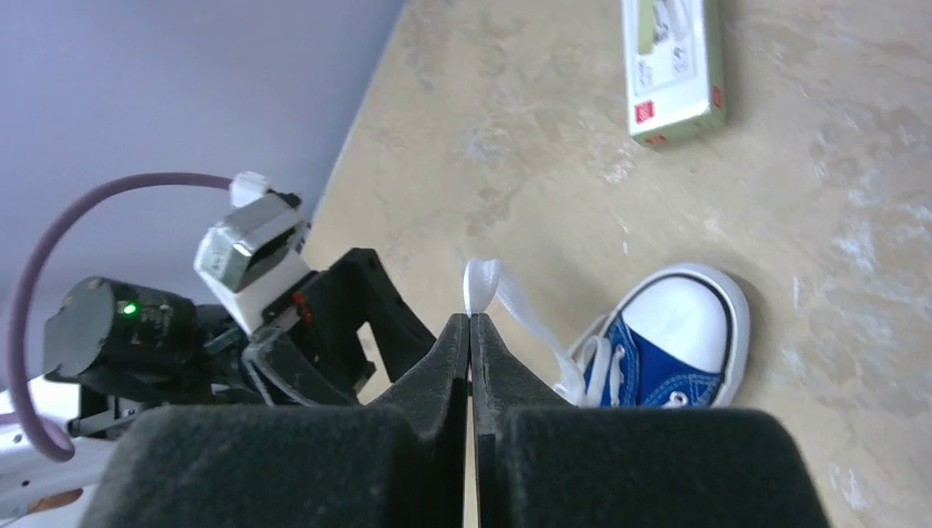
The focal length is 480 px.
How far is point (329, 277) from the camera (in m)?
0.30
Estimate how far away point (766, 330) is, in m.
0.29
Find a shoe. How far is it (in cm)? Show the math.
Location: (665, 356)
Edges: (598, 335), (749, 335)
Apparent span = 749 - 598 = 151 px
Real span ≈ 9.4 cm
Depth = focal length × real span / apparent span = 480 × 9.4 / 151 = 29.9 cm
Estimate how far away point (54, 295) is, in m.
0.64
